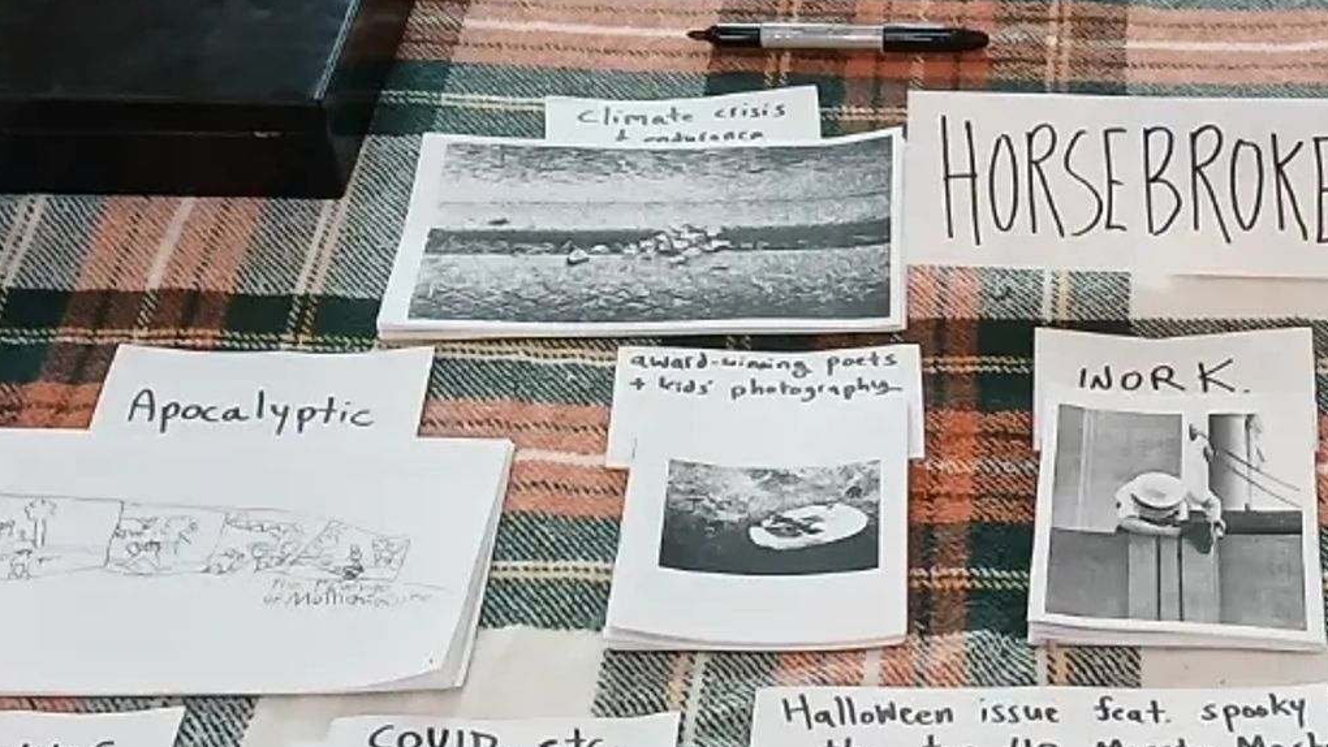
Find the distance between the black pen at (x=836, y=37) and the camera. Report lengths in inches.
Estimated at 69.4in.
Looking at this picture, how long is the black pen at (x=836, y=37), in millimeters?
Roughly 148mm at its longest.
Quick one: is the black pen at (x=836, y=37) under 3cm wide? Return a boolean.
True
